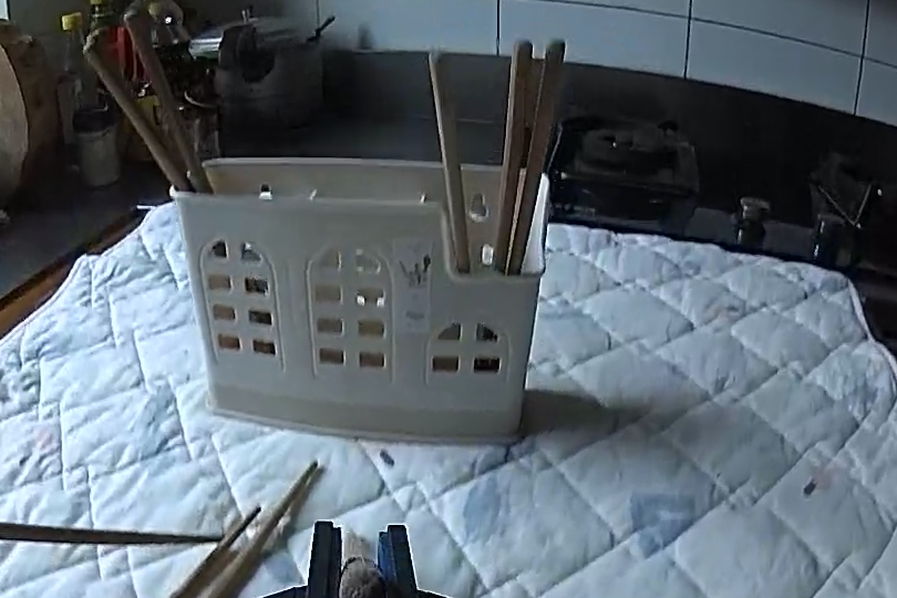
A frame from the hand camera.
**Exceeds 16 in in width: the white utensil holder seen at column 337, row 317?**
No.

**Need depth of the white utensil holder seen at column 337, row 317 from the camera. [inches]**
13.9 in.

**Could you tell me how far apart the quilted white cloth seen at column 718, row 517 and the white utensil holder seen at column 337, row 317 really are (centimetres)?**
23.2 cm.

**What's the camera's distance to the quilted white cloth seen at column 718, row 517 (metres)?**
0.322 m.

